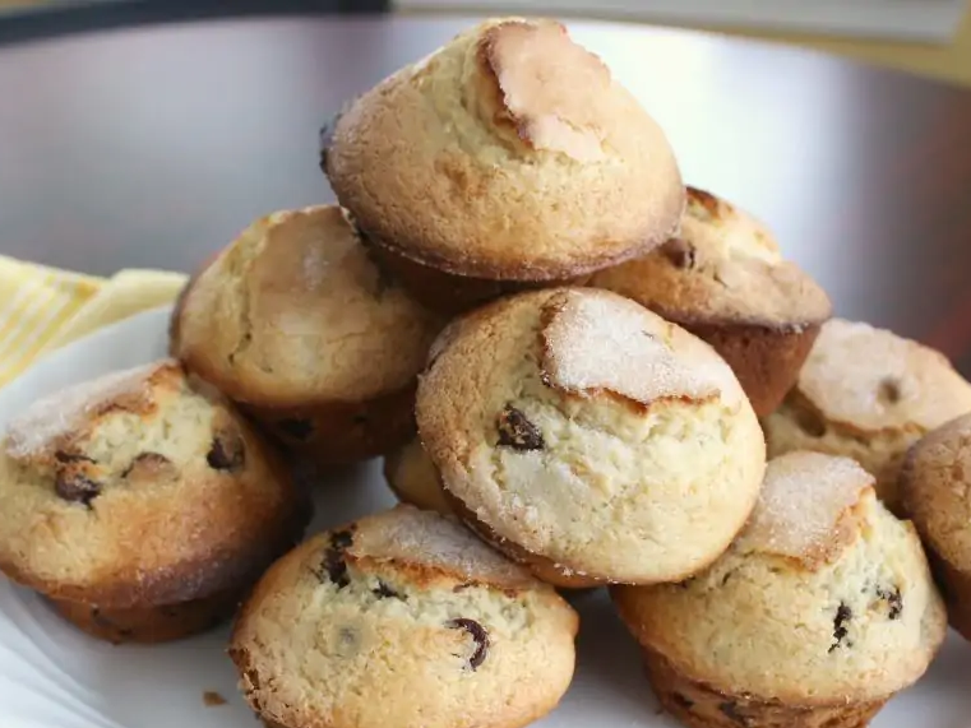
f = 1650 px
<question>Kindly provide the distance between the muffin base at (756, 717) and the muffin at (502, 167).
Options: 12.8 centimeters | 9.1 centimeters | 6.4 centimeters | 4.5 centimeters</question>
<answer>12.8 centimeters</answer>
<question>How far off is the spot at (258, 384) from whoever took this picture?
Options: 86.6 centimeters | 25.2 centimeters | 57.4 centimeters | 38.0 centimeters</question>
<answer>38.0 centimeters</answer>
<question>The muffin base at (756, 717) is how far from the camera?
Options: 73.6 centimeters | 155.3 centimeters | 34.9 centimeters</question>
<answer>34.9 centimeters</answer>
<question>distance from camera to the muffin at (502, 167)?
Options: 35.0 centimeters | 9.4 centimeters | 18.1 centimeters | 4.8 centimeters</question>
<answer>35.0 centimeters</answer>
<question>From the spot at (504, 263), how far is the spot at (258, 384)?
Options: 21.0 centimeters | 11.9 centimeters | 6.7 centimeters | 3.8 centimeters</question>
<answer>6.7 centimeters</answer>
